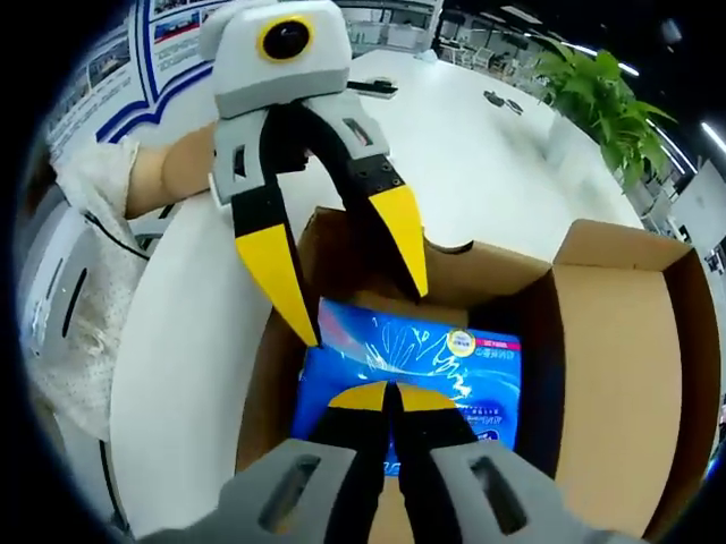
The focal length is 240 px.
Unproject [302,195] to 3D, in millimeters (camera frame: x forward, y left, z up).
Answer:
(251, 91, 92)

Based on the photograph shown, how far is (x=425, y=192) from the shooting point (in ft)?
0.918

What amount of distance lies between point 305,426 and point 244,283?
143 millimetres

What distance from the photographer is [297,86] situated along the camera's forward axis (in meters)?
0.093

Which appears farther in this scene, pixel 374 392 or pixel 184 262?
pixel 184 262

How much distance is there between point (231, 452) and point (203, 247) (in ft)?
0.662

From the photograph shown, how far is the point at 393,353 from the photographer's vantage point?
12.4 centimetres

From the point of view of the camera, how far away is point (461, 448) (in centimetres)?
5.4

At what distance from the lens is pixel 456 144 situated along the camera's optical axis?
1.181ft

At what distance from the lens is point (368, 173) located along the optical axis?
10.0 centimetres

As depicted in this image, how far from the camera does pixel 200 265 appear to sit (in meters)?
0.192

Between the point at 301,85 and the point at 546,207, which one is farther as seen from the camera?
the point at 546,207

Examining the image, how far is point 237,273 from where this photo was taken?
19.5 cm

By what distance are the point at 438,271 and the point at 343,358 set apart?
0.080 m

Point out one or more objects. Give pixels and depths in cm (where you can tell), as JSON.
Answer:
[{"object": "blue soft pack", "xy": [414, 357], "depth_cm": 12.4}, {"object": "green plant", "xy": [596, 96]}, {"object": "cardboard shoe box", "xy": [613, 363]}]

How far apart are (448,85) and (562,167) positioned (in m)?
0.488

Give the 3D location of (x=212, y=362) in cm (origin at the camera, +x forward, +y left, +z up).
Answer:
(15.4, 14.2, -7.2)

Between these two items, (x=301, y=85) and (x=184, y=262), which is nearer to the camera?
(x=301, y=85)
